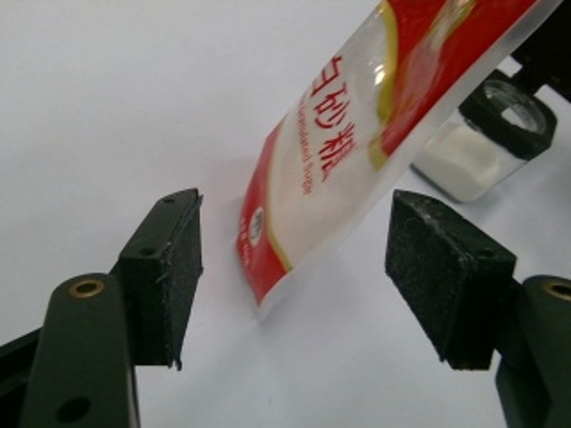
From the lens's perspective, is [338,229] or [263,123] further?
[263,123]

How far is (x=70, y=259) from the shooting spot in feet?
0.67

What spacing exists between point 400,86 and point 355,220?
5.2 centimetres

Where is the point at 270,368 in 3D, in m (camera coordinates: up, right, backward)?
(-0.087, -0.009, -0.217)

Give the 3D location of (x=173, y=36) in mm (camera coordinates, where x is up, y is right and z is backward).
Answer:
(155, -97, -330)

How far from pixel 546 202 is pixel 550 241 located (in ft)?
0.17

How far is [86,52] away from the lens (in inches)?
11.17

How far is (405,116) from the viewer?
4.83 inches

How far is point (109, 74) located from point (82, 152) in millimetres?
77

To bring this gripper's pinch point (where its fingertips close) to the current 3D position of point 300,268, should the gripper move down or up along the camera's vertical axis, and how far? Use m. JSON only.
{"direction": "down", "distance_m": 0.022}

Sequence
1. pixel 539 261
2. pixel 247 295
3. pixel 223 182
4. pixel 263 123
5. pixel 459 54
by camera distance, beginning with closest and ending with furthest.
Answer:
pixel 459 54, pixel 247 295, pixel 223 182, pixel 263 123, pixel 539 261

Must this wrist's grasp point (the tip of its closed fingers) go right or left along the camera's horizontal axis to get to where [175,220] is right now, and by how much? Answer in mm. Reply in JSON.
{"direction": "left", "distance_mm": 27}

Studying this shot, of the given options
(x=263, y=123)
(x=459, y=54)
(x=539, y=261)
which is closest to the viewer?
(x=459, y=54)

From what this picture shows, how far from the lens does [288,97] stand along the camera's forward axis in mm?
345

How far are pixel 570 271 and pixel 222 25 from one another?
39.2 cm

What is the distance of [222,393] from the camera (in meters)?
0.20

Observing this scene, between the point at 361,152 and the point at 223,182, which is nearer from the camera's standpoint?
the point at 361,152

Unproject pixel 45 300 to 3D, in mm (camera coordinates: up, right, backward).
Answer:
(-45, -123, -190)

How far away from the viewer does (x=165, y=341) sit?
0.07 m

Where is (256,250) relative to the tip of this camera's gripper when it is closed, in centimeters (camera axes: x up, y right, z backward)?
(-1.7, -1.7, -9.3)

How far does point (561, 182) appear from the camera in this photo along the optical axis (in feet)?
1.44

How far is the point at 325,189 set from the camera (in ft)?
0.54

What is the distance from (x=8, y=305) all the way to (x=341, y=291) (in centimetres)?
19.3

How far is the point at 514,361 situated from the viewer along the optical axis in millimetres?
70

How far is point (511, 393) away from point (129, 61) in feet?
1.04

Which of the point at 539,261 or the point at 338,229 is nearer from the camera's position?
the point at 338,229

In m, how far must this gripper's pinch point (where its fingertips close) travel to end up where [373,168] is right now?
0.03
